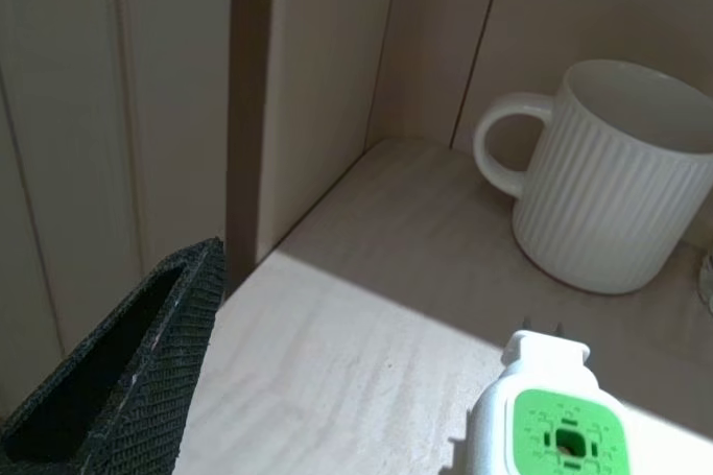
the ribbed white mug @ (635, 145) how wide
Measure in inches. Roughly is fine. Around 4 inches across.
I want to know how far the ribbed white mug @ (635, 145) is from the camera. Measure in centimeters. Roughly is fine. Close to 30 centimeters.
